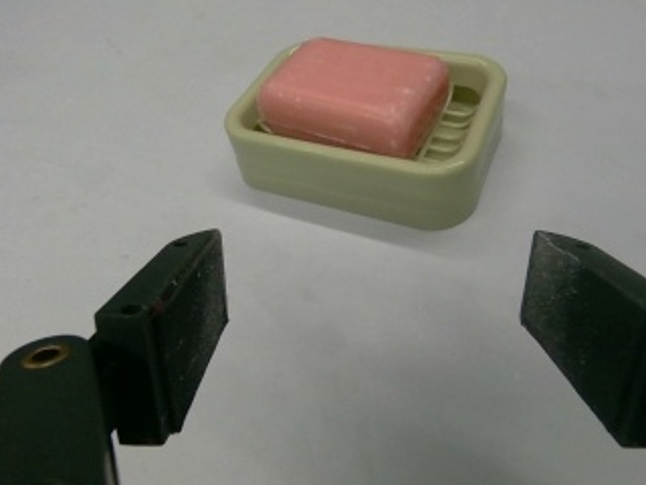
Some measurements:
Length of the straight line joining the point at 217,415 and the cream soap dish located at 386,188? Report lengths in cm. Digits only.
10.9
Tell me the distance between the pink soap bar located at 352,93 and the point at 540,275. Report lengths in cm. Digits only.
12.2
